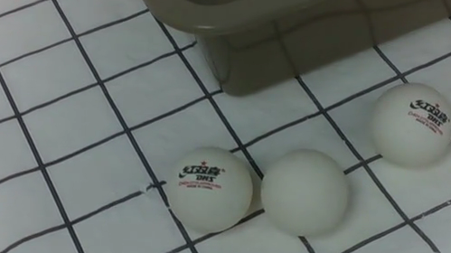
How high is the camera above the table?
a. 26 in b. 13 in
b. 13 in

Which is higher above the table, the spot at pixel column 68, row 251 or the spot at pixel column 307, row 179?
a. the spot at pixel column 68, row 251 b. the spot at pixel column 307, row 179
b. the spot at pixel column 307, row 179

